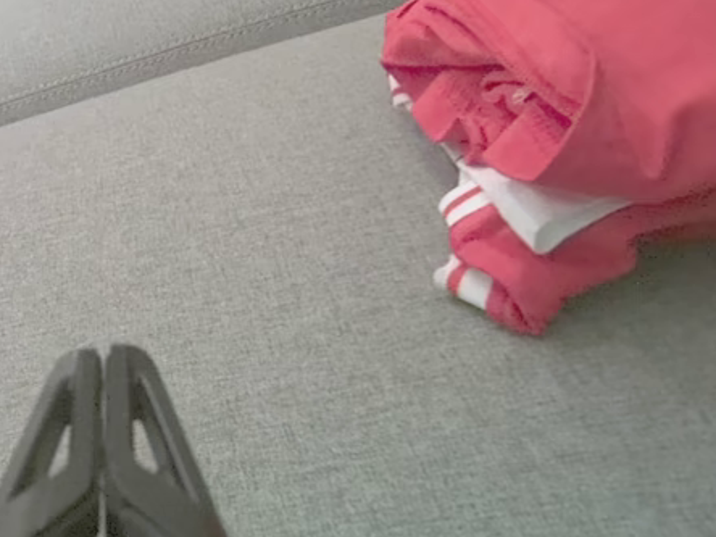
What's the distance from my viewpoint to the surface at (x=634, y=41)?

23.6 centimeters

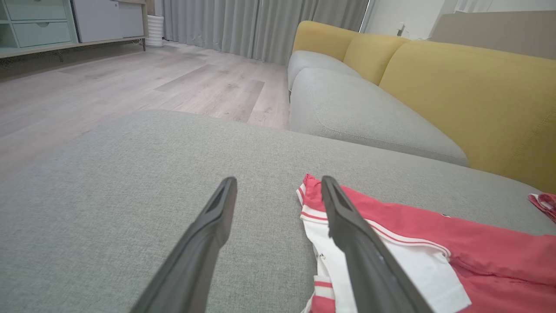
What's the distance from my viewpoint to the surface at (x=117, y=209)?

21.8 centimeters

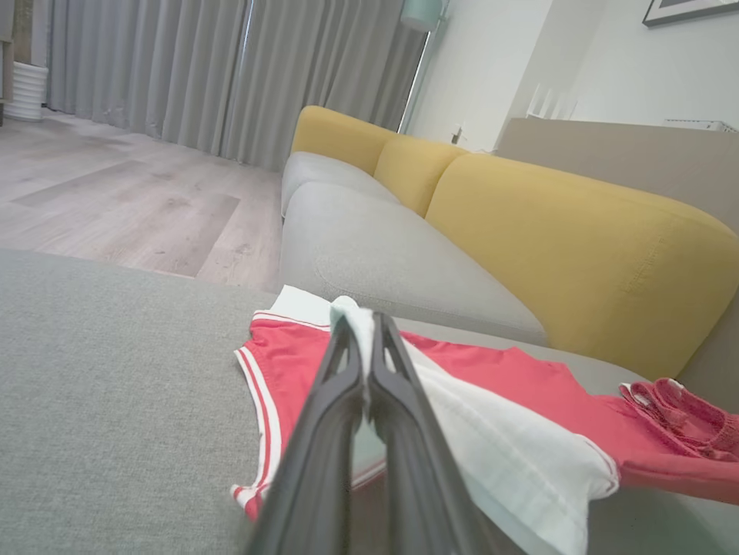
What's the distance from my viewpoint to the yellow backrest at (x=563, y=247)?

92.2 centimeters

